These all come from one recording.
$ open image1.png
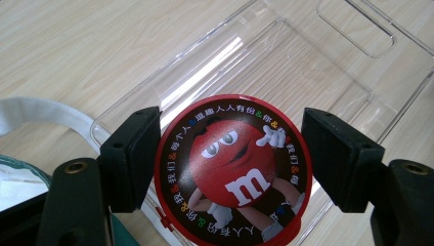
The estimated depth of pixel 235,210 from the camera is 0.072 meters.
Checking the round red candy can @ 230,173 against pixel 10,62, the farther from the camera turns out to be pixel 10,62.
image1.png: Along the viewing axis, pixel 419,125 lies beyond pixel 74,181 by 0.197 meters.
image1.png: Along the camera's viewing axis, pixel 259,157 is 0.077 meters out.
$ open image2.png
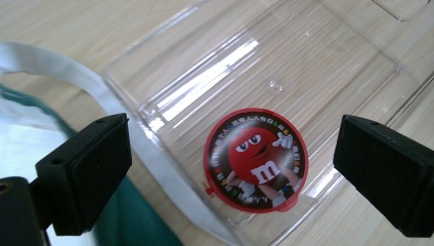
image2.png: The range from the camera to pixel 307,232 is 0.196 meters.
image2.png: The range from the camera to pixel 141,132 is 0.216 meters.
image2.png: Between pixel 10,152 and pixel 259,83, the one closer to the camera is pixel 10,152.
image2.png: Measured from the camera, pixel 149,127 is 0.221 meters away.
